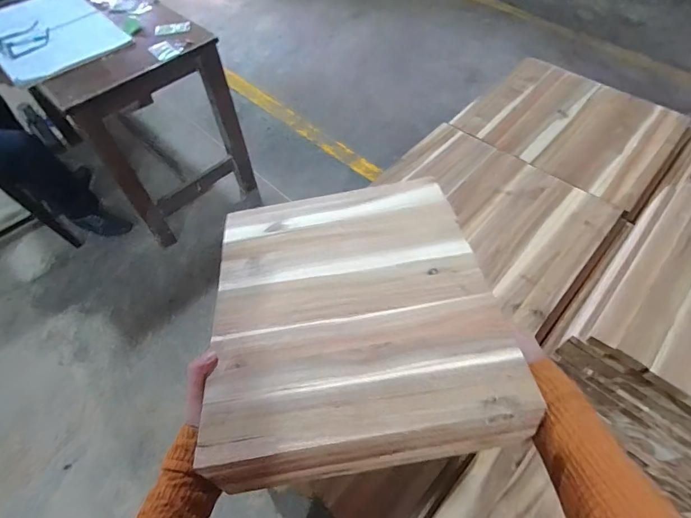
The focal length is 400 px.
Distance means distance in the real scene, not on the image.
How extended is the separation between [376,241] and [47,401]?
1413mm

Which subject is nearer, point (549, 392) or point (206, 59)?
point (549, 392)

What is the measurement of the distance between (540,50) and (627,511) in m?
2.48

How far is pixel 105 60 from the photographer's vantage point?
1.28 meters

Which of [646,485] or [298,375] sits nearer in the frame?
[646,485]

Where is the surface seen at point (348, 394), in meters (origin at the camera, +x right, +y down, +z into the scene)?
(0.003, 0.144, 0.425)

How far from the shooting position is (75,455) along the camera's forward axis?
1.25m

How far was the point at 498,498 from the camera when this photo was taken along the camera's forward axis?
664 mm

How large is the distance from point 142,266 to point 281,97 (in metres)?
1.27

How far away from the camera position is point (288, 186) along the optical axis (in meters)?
1.84

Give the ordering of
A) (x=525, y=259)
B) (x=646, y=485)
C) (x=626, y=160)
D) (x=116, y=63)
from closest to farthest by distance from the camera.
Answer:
(x=646, y=485)
(x=525, y=259)
(x=626, y=160)
(x=116, y=63)

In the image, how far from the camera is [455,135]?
867 millimetres

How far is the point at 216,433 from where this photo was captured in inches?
16.12

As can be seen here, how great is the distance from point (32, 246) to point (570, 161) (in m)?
2.01

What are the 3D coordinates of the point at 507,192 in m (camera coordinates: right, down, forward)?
(0.311, -0.129, 0.769)

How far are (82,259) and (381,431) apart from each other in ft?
5.61

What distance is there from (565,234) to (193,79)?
2.03 meters

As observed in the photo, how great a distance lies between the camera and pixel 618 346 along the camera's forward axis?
49.9cm

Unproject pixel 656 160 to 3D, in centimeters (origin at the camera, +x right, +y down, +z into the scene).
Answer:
(61.5, -19.5, 79.1)

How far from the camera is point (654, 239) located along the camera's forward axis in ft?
1.92

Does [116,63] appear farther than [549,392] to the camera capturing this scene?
Yes

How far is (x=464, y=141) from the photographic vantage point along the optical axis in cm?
85.1

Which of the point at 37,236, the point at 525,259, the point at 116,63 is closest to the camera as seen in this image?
the point at 525,259
